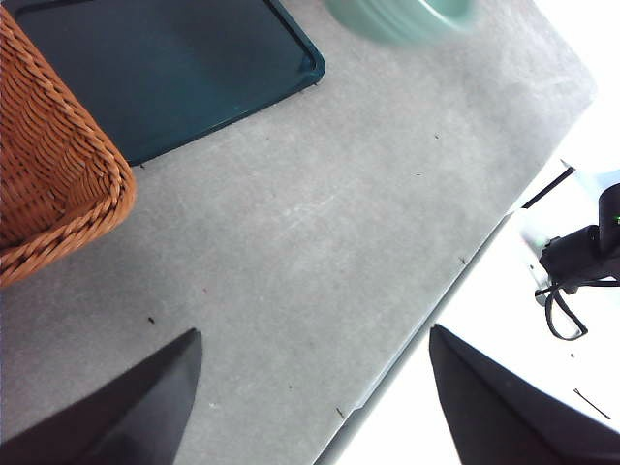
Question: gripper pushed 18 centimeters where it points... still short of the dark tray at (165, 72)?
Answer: Yes.

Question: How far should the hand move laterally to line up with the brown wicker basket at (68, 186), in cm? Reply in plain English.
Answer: The left/right displacement of the brown wicker basket at (68, 186) relative to the tool tip is 16.5 centimeters to the left.

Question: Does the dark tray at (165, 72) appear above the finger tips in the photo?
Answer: Yes.

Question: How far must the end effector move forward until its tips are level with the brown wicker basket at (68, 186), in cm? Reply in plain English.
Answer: The forward distance from the fingertips along the approach axis to the brown wicker basket at (68, 186) is 17.9 centimeters.

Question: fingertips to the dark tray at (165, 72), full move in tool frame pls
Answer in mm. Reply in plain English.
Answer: Using the gripper's own axes, the move from the fingertips to the dark tray at (165, 72) is 135 millimeters to the left, 68 millimeters up and 308 millimeters forward.

